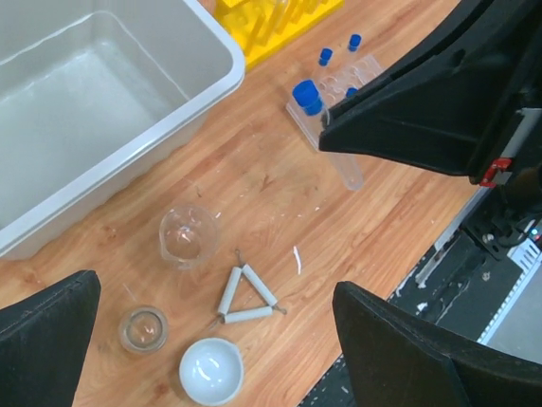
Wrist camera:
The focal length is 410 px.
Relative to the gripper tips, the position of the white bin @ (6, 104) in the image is higher.
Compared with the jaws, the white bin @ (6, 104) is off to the left.
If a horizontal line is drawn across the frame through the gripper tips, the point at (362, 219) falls above it.
